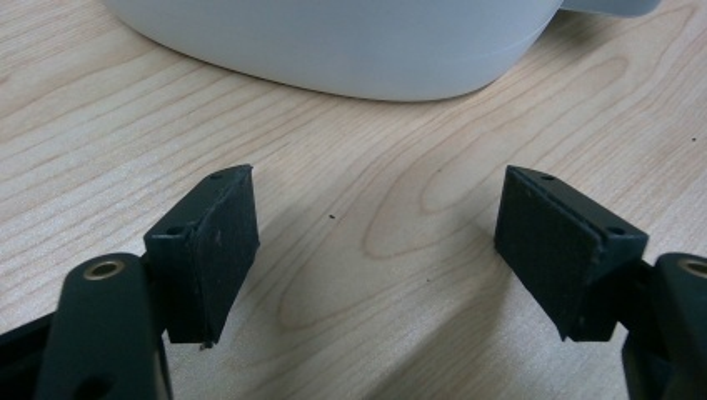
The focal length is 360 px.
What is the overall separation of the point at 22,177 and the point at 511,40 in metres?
0.157

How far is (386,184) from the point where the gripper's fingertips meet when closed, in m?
0.008

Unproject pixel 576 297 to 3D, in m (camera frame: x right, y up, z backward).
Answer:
(0.039, -0.017, -0.062)

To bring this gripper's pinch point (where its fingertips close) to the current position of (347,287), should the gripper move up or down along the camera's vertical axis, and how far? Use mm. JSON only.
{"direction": "down", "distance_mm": 22}

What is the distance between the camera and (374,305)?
98mm

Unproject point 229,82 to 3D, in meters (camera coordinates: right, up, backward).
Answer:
(-0.045, 0.043, -0.131)

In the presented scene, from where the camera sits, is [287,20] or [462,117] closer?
[287,20]

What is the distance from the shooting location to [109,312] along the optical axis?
55 mm

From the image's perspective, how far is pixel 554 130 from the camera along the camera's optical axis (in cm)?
12.4

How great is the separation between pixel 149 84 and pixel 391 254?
106mm

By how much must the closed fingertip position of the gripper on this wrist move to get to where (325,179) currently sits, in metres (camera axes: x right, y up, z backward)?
(-0.019, 0.009, -0.003)

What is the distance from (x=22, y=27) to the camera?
141 millimetres

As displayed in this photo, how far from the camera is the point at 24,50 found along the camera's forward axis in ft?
0.447

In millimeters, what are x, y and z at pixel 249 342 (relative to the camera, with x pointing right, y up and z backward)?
(-27, -37, -94)

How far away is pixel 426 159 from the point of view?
0.119m

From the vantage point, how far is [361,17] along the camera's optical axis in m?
0.097

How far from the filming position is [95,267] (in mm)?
65

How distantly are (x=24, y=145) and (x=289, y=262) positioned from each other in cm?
9.8

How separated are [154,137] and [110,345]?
8.8cm

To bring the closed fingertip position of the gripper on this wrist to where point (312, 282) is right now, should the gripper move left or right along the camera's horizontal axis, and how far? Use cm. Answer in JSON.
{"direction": "left", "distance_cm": 2.1}

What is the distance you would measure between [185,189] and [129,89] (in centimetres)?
4.9

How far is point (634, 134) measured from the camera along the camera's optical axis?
0.124 meters

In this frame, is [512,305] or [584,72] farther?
[584,72]

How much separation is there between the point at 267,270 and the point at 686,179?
13.5 centimetres

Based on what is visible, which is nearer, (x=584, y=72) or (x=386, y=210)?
(x=386, y=210)
